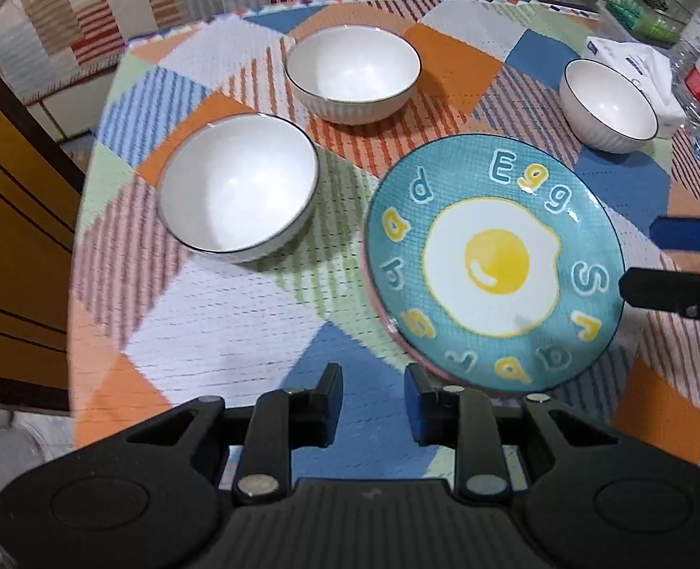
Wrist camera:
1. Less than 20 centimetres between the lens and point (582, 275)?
no
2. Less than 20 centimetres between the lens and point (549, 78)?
no
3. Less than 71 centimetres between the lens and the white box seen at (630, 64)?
yes
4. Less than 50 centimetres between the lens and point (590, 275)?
yes
